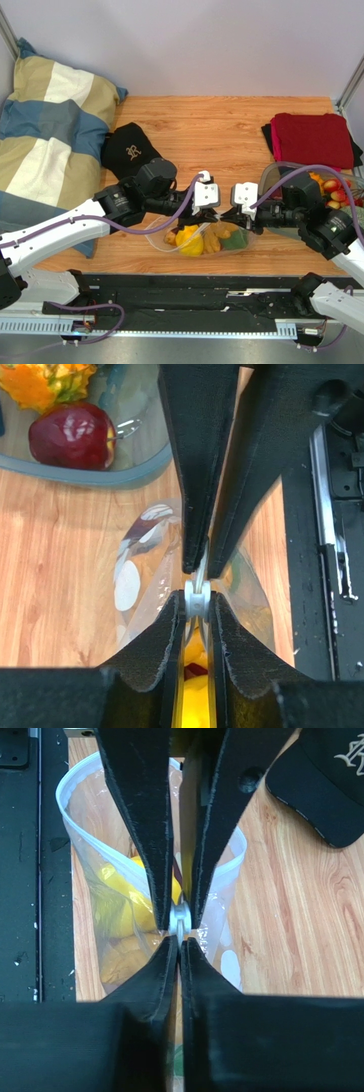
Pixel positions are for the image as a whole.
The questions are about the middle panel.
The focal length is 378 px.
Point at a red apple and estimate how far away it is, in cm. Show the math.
Location: (73, 435)
Edges: (29, 431), (115, 438)
Apparent size = sqrt((115 - 29)**2 + (438 - 431)**2) = 86 px
Real size ~ 8.6 cm
Depth = focal length * real size / apparent size = 378 * 8.6 / 86 = 37.8 cm
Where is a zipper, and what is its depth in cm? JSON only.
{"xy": [197, 599], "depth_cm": 13.8}
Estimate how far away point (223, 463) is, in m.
0.11
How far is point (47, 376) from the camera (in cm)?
36.9
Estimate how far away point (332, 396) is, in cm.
8.8
